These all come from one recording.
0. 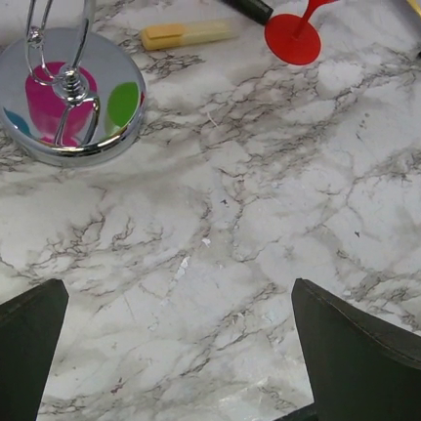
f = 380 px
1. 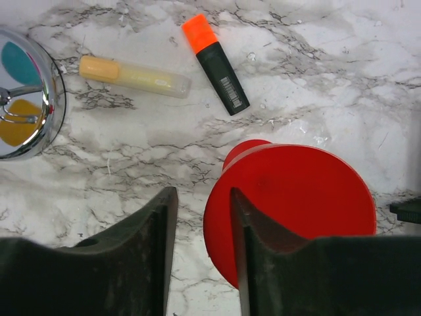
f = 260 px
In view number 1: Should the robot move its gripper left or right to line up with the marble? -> Right
